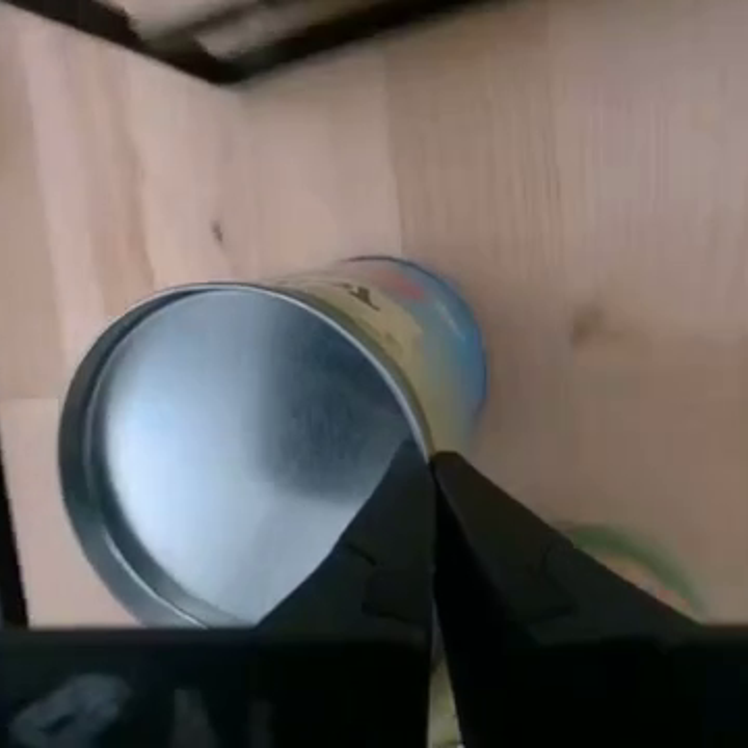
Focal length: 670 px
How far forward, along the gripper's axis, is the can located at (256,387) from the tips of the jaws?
Approximately 0.8 cm
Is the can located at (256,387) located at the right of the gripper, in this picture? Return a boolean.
False
